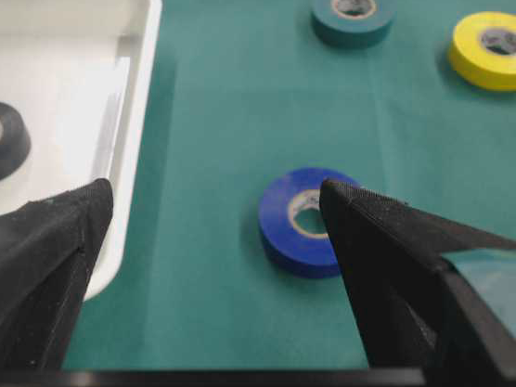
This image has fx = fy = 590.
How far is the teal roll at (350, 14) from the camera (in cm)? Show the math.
Real size ≈ 6.9 cm
Opposite edges: (312, 14), (393, 14)
Apparent size = 393 - 312 = 81 px
Distance = focal length · real size / apparent size = 590 · 6.9 / 81 = 50.3 cm
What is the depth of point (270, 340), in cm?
35.5
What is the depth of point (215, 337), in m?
0.358
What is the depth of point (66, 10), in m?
0.513
